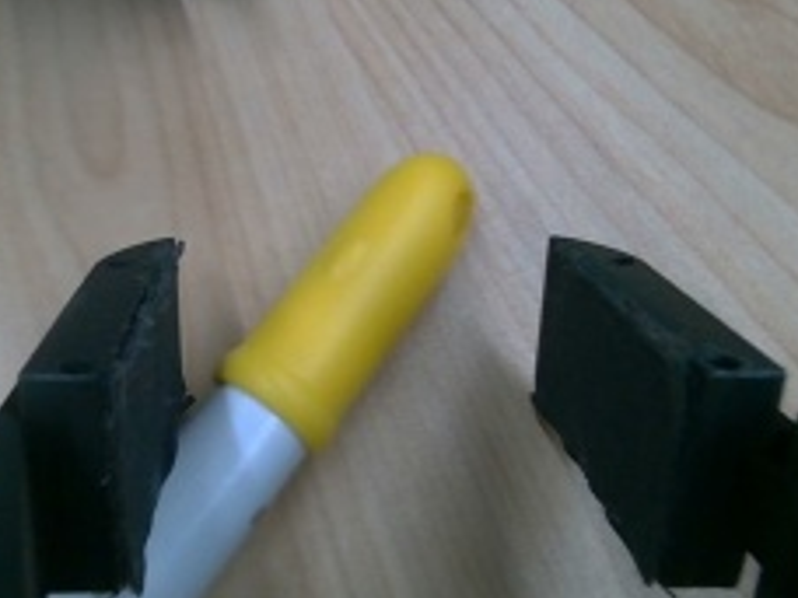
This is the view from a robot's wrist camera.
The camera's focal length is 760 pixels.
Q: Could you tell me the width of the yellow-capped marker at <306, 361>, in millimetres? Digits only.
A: 15
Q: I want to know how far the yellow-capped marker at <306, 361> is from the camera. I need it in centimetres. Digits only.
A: 9.3
